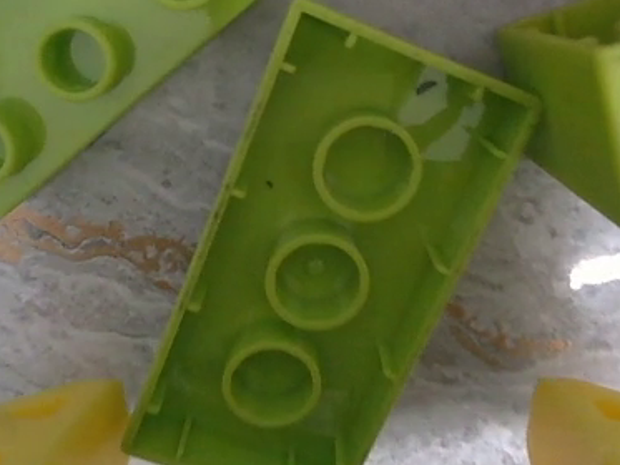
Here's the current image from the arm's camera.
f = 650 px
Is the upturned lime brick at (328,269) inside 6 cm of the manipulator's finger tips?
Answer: yes
